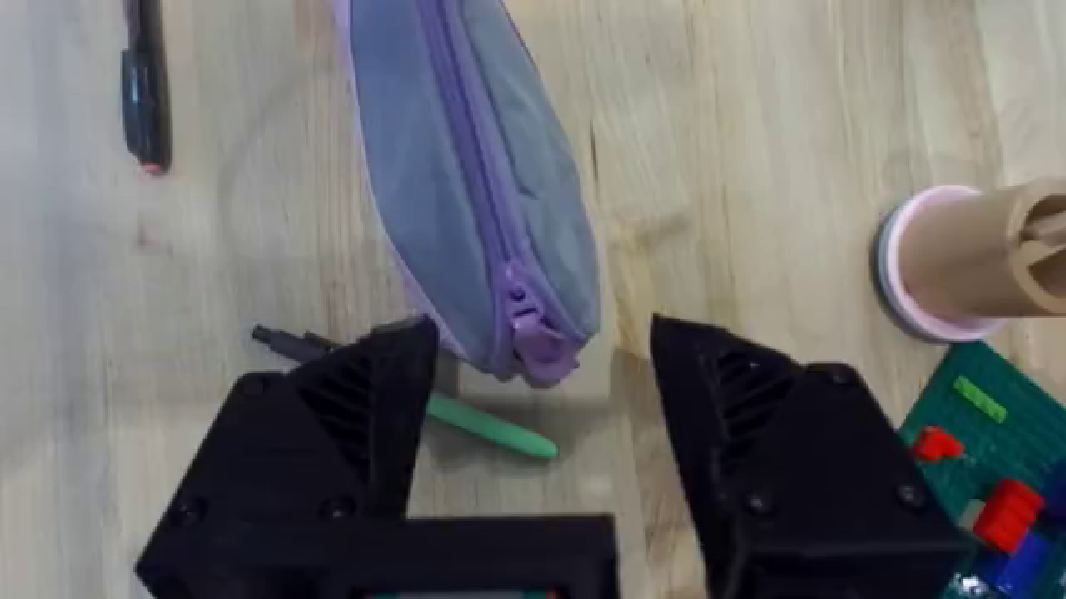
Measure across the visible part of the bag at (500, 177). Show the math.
Real size: about 8.0 cm
Edge pixels: (378, 208), (572, 160)
Apparent size = sqrt((572 - 378)^2 + (208 - 160)^2) = 200 px
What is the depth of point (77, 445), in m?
0.261
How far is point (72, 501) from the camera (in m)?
0.259
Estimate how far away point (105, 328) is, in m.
0.267
